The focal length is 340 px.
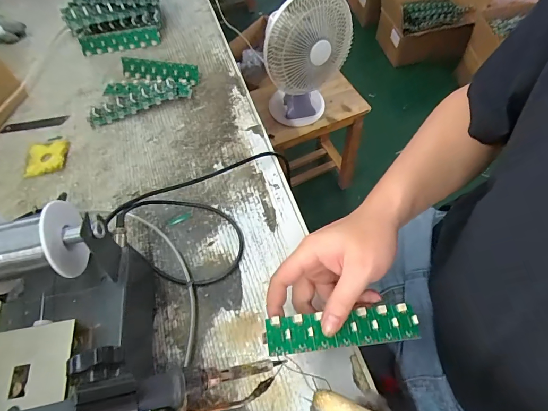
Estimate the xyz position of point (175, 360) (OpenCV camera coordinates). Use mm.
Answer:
(-96, 151, 329)

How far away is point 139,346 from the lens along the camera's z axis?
337 millimetres

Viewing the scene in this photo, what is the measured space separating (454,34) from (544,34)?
1.267 m

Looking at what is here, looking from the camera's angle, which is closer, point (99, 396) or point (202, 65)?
point (99, 396)

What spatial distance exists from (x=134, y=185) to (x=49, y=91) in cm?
25.9

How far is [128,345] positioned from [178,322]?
5.1 cm

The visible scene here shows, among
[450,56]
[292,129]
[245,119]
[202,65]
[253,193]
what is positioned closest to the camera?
[253,193]

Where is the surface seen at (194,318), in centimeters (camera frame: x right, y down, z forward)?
(-8.2, 11.7, 34.8)

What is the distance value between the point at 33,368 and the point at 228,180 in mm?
269

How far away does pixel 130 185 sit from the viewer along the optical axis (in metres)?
0.444

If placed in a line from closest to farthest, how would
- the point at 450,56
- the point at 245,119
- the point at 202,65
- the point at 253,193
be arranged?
the point at 253,193
the point at 245,119
the point at 202,65
the point at 450,56

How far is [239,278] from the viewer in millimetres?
369

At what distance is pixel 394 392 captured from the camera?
470mm

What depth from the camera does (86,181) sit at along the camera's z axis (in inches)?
17.71

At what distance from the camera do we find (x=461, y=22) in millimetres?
1311

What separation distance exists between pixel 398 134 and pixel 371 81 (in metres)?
0.240

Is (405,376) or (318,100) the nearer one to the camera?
(405,376)

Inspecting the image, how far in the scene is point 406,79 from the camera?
1.355 metres

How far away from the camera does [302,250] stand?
29.9 centimetres

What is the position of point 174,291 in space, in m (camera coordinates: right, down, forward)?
(-0.108, 0.093, 0.365)

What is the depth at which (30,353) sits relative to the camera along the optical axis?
0.249 metres

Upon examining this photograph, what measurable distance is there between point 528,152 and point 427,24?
1.446 m

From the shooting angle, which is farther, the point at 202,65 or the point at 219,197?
the point at 202,65
